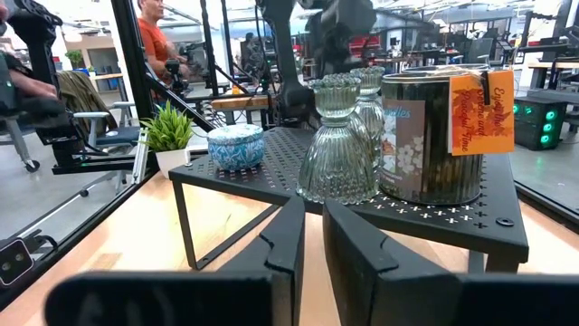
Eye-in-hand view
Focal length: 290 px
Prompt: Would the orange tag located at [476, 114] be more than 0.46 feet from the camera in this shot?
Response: Yes.

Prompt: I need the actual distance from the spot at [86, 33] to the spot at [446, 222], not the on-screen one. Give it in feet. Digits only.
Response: 14.7

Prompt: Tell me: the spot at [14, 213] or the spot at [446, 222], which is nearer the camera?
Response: spot at [446, 222]

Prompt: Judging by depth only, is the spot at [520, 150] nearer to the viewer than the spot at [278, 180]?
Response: No.

